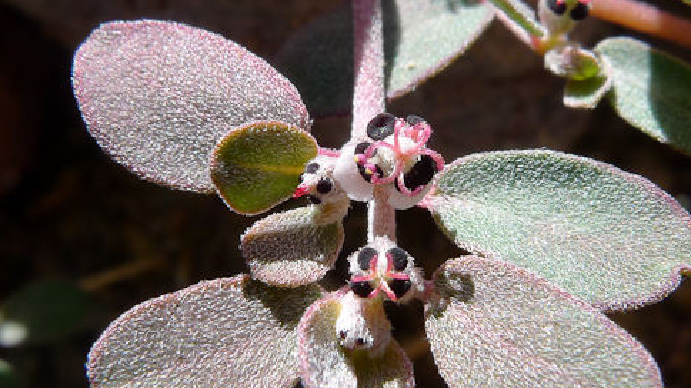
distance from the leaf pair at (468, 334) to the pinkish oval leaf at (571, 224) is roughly 0.5 cm
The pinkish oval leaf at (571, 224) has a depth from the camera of 3.5 cm.
